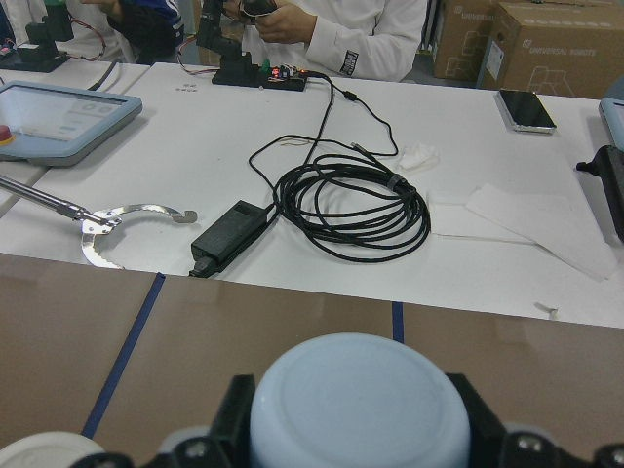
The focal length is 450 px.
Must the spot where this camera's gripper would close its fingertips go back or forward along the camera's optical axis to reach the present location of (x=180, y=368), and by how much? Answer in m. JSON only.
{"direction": "forward", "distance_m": 0.228}

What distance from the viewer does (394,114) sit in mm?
892

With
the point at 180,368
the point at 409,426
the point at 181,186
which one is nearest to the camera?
the point at 409,426

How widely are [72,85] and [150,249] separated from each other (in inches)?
21.79

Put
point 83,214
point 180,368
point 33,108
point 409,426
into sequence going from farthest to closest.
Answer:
1. point 33,108
2. point 83,214
3. point 180,368
4. point 409,426

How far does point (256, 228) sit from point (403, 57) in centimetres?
81.4

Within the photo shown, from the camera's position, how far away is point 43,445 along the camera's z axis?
0.183 metres

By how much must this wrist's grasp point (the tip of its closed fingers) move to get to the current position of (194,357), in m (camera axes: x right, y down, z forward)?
(-0.116, 0.050, 0.236)

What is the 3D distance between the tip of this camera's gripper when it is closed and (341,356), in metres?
0.041

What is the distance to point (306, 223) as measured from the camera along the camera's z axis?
0.629 meters

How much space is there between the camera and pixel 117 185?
0.696 m

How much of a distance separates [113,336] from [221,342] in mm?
98

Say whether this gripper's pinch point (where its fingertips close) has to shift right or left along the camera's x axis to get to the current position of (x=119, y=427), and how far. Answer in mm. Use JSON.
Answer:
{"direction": "left", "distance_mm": 162}

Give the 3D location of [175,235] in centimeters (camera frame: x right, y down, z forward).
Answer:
(-19.0, 0.2, 61.9)

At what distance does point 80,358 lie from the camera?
1.285ft

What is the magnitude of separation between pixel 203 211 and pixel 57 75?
0.591m

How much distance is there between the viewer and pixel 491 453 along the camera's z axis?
11.3 centimetres

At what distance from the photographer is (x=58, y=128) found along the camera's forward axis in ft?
2.481

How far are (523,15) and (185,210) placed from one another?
2.286 m

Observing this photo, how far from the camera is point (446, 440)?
4.13 inches

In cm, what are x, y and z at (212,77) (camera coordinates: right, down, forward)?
(-22.4, -34.4, 99.7)

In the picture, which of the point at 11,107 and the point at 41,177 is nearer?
the point at 41,177

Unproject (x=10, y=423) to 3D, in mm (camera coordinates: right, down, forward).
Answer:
(-235, 147, 348)

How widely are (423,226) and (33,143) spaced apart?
0.618 meters

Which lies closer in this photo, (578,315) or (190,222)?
(578,315)

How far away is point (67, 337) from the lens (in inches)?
15.97

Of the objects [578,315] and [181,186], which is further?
[181,186]
